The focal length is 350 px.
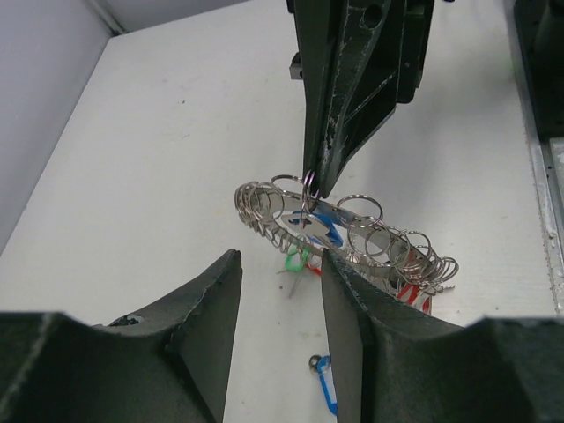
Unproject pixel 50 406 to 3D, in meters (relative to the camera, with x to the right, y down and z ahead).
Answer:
(-0.023, 0.019, 0.033)

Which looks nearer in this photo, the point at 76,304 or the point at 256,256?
the point at 256,256

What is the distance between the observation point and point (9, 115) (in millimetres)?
553

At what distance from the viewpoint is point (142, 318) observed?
74mm

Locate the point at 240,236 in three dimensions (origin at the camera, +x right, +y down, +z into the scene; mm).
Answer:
(-48, 24, 393)

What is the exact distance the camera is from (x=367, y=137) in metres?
0.19

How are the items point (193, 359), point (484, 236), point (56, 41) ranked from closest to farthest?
point (193, 359) < point (484, 236) < point (56, 41)

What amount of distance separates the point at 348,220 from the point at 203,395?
118 millimetres

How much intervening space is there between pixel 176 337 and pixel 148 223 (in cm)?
41.8

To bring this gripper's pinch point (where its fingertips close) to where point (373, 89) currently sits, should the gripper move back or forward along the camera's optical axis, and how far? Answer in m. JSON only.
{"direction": "forward", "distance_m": 0.027}

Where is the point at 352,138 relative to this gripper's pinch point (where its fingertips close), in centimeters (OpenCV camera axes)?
(3.8, -6.0, 3.9)

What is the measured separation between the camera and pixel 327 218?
7.03 inches

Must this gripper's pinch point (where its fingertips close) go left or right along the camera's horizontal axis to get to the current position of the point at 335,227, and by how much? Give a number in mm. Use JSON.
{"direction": "right", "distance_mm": 28}

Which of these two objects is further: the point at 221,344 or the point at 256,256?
the point at 256,256

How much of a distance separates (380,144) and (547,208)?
0.548 feet

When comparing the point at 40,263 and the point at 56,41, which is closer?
the point at 40,263

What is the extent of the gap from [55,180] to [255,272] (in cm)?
40.8

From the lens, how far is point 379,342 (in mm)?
60

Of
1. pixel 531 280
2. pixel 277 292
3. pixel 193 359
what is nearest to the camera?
pixel 193 359

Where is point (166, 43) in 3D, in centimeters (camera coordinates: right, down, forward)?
(-21.0, -31.3, 62.5)

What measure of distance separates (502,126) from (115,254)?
0.47 meters

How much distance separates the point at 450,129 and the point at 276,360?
0.969 feet

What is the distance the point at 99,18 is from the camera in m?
0.72

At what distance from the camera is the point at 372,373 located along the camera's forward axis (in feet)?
0.21

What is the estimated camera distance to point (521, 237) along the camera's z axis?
297mm

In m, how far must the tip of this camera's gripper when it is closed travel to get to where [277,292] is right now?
0.21

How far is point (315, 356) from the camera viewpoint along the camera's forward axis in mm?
310
